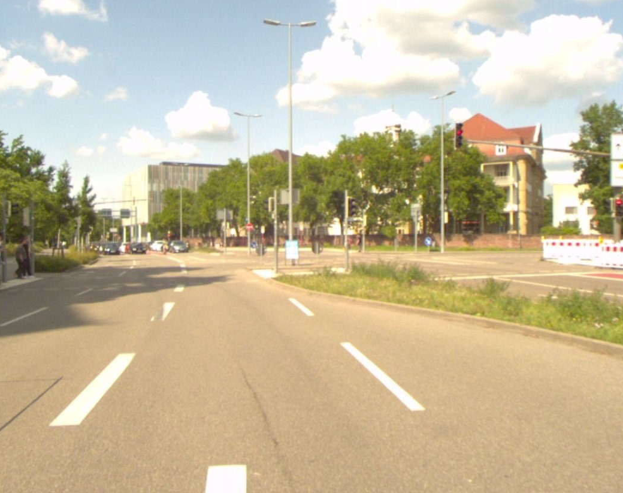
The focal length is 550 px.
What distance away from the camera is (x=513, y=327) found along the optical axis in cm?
943

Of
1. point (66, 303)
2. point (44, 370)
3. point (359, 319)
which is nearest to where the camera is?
point (44, 370)

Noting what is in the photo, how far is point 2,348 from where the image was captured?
8607mm

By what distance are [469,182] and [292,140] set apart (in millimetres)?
58975

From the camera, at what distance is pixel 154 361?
7389mm

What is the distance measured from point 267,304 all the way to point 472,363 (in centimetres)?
700

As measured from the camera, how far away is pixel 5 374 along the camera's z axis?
22.4ft

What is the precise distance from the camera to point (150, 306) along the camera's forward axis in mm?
13479

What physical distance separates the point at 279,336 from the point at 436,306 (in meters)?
4.34

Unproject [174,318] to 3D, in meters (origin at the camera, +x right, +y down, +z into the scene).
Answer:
(-2.95, 1.53, 11.33)

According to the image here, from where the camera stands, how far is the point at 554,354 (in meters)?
7.67

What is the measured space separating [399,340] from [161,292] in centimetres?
1016

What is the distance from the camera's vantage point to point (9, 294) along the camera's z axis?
17.1 meters

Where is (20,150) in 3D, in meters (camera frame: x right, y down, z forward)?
(-35.96, -11.76, 63.78)

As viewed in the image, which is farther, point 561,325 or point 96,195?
point 96,195

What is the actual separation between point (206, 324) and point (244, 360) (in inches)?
134

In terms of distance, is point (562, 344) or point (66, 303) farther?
point (66, 303)

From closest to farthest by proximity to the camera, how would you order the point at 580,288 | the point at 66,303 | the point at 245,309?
1. the point at 245,309
2. the point at 66,303
3. the point at 580,288

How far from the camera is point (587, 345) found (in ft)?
24.7

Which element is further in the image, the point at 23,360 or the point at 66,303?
the point at 66,303

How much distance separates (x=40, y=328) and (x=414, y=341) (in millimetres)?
7189

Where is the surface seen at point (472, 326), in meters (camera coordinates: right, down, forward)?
(2.62, 1.33, 9.40)

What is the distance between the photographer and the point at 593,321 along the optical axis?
28.0 ft
